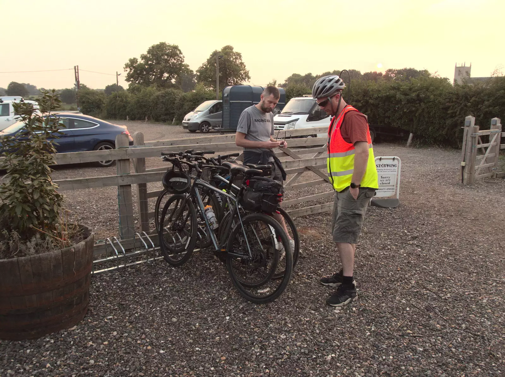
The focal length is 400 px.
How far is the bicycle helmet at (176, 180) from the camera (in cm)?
421.1
